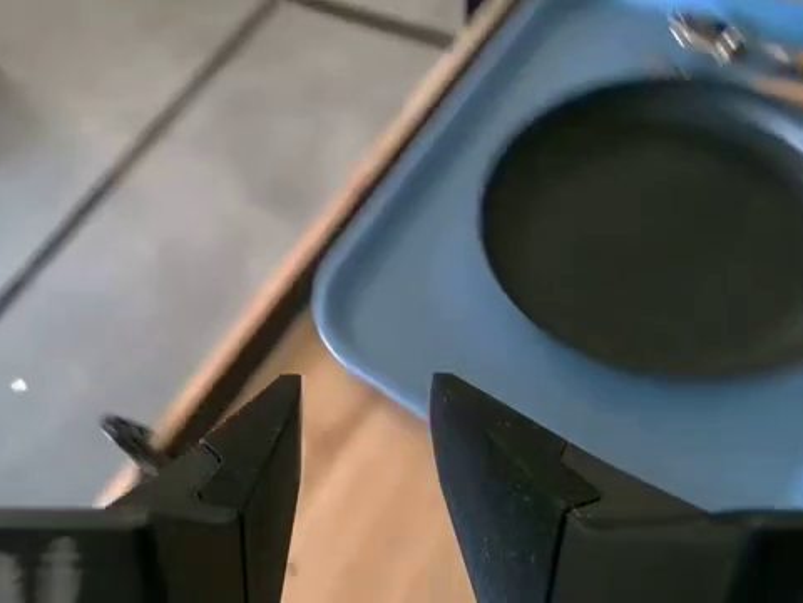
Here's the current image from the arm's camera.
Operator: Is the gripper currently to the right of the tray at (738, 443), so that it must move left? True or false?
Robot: false
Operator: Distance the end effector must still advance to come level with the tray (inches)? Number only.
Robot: 7.7
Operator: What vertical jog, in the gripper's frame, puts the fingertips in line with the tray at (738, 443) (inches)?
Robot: down by 5.6
